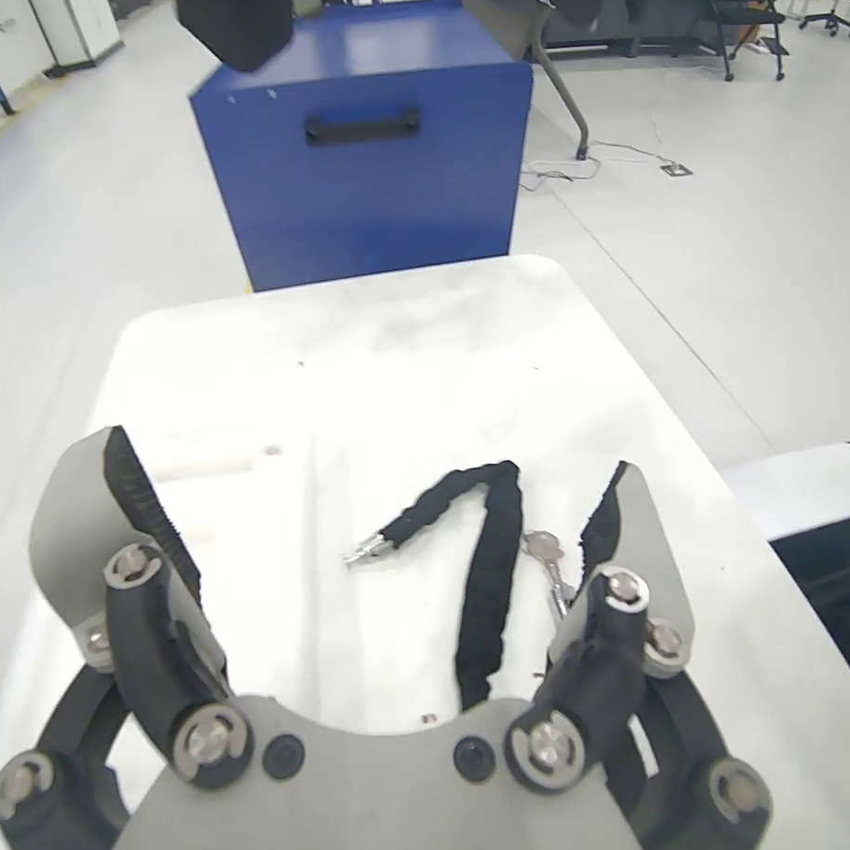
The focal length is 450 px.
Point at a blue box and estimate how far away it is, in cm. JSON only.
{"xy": [362, 176], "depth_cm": 57.1}
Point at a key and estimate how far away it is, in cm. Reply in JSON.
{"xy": [545, 546], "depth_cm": 35.3}
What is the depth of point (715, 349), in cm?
134.8
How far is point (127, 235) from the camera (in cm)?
203.1
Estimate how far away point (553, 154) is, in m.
2.264
